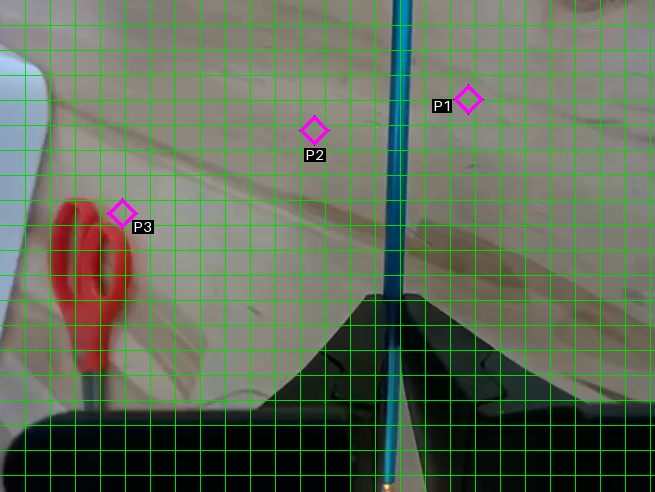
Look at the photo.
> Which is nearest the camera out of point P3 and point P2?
point P2
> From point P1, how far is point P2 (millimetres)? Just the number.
49
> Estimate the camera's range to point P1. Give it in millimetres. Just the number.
112
